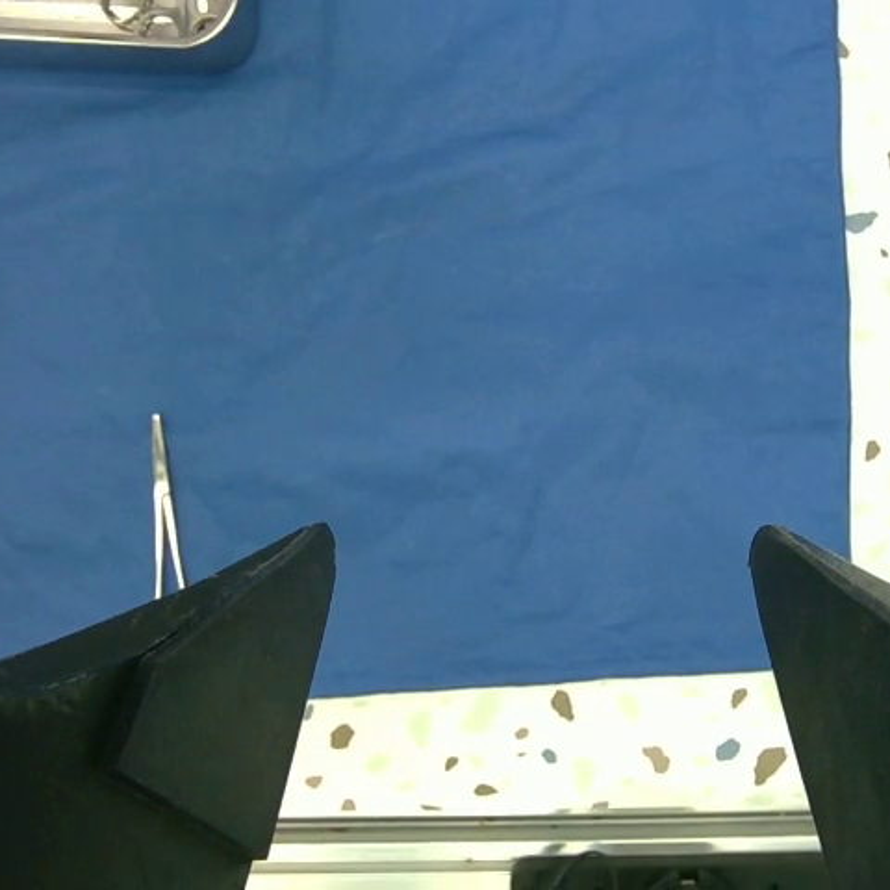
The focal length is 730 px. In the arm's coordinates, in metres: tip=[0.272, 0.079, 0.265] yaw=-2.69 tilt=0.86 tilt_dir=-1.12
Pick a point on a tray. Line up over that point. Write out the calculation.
Tray: pixel (173, 36)
Where the gripper would land: (543, 481)
Error right in the image ≈ -0.196 m
Error up in the image ≈ 0.234 m
Image right, in the arm's axes = (cos(yaw), sin(yaw)) = (cos(-2.69), sin(-2.69)) = (-0.900, -0.436)
Image up, in the arm's axes = (-sin(yaw), cos(yaw)) = (0.436, -0.900)
Move = error right × image right + error up × image up = -0.196 × (-0.900, -0.436) + 0.234 × (0.436, -0.900) = (0.278, -0.125) m
Goal = tip + move = (0.272, 0.079) + (0.278, -0.125) = (0.550, -0.046) m
Length of the move = √(0.278² + (-0.125)²) = 0.305 m
Lined up to begin with (within 0.02 m)? 0.305 ≥ 0.02, so no
